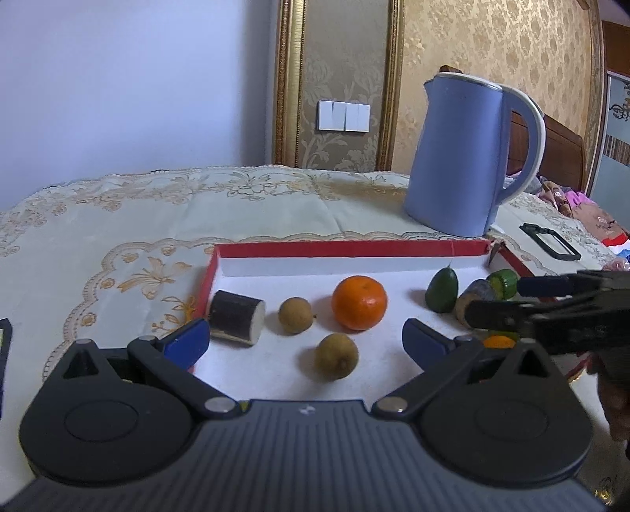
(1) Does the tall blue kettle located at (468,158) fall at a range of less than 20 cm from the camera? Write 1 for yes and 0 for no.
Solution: 0
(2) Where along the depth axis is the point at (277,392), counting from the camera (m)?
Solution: Approximately 0.172 m.
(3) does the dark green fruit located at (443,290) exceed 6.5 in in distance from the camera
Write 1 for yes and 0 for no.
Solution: 1
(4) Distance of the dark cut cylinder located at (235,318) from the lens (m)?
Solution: Depth: 0.188 m.
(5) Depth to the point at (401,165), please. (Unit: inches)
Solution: Close to 40.4 in.
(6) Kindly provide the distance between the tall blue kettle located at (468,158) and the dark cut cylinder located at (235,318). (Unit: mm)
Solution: 349 mm or so.
